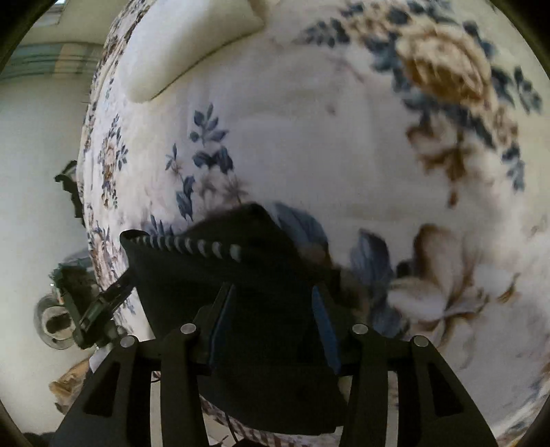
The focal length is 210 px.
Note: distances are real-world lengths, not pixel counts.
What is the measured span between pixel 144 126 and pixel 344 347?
0.416 m

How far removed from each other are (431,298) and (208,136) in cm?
28.5

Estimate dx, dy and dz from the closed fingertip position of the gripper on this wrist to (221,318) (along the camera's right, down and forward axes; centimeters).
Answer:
(-2.5, 0.0, -4.3)

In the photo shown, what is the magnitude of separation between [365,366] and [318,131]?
17.1 cm

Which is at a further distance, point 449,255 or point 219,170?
point 219,170

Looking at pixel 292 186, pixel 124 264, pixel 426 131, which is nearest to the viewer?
pixel 426 131

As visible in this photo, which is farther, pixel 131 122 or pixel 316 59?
pixel 131 122

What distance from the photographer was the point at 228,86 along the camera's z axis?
19.6 cm

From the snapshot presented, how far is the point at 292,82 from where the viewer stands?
0.163 metres

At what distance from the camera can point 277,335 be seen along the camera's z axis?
0.185 m

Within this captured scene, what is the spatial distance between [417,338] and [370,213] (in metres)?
0.111

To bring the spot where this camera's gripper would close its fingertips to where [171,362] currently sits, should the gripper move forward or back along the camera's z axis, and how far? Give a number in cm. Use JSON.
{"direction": "back", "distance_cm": 7.4}

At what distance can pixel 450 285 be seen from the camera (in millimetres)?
130

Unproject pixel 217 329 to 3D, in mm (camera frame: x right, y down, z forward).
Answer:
(-24, 39, 79)

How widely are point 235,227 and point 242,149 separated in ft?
0.266

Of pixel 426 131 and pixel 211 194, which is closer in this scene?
pixel 426 131

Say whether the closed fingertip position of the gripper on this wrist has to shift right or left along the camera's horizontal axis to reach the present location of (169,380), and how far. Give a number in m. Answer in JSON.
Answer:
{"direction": "left", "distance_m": 0.034}

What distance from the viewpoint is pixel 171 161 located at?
262 mm

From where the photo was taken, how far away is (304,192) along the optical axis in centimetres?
18.1

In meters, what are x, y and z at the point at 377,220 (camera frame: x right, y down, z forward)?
(0.082, -0.011, 0.156)

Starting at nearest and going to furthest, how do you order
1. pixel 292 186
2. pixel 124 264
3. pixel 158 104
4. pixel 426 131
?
pixel 426 131 → pixel 292 186 → pixel 158 104 → pixel 124 264

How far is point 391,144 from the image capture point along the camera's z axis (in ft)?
0.453

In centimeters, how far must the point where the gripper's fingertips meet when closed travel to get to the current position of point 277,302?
5.4

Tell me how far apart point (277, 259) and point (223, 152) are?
0.433 ft

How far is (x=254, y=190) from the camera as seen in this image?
0.673 feet

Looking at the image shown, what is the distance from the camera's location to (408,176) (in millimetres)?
137

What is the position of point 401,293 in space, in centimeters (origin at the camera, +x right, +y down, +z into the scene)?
(10.8, 5.0, 15.4)
